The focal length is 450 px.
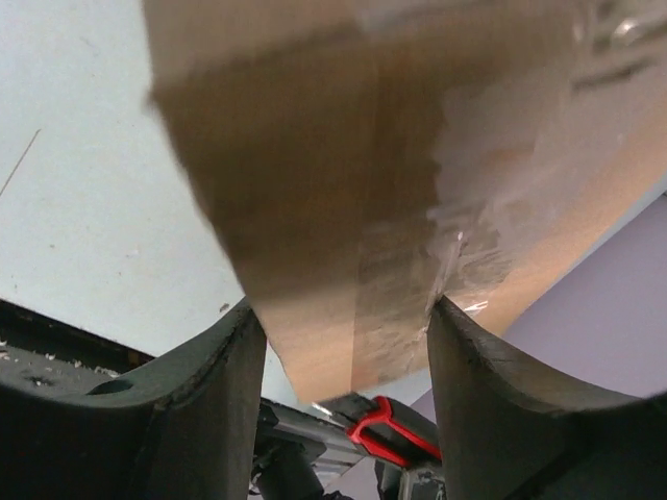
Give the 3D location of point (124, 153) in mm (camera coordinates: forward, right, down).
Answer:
(197, -90, -41)

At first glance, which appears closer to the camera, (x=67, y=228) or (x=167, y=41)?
(x=167, y=41)

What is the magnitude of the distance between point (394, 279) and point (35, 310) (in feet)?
0.61

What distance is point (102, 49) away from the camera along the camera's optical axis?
0.17 metres

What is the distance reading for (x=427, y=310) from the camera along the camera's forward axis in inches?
6.47

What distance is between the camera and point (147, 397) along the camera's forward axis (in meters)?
0.07

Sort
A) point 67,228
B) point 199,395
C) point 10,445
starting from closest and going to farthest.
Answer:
point 10,445, point 199,395, point 67,228

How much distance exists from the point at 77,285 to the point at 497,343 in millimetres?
210

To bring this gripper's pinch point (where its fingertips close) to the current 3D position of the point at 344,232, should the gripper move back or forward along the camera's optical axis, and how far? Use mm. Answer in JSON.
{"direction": "back", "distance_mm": 33}

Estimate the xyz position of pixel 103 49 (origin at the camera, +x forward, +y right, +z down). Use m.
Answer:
(0.166, -0.083, -0.073)

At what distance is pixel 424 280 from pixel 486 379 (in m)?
0.07

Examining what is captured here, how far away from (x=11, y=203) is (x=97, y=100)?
0.182 ft

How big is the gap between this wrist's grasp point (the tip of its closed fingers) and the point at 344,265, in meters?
0.03

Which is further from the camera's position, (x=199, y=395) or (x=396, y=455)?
(x=396, y=455)

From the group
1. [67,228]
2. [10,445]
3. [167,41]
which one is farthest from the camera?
[67,228]

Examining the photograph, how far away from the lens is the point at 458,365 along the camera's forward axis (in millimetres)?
99

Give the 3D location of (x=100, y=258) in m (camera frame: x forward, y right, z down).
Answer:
(0.226, -0.114, 0.004)

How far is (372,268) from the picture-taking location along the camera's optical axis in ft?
0.44

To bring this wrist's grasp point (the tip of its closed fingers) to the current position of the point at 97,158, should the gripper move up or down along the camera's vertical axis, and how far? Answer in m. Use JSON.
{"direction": "up", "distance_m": 0.056}

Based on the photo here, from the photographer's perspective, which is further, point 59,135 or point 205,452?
point 59,135

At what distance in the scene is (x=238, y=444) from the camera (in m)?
0.10

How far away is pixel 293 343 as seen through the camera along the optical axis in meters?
0.15

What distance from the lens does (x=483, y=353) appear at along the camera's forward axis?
0.09 m

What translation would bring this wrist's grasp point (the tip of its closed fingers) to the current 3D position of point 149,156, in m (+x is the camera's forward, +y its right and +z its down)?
(0.054, -0.087, -0.060)

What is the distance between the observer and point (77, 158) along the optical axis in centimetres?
18.7

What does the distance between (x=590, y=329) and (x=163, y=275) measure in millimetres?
734

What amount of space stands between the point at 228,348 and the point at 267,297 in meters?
0.03
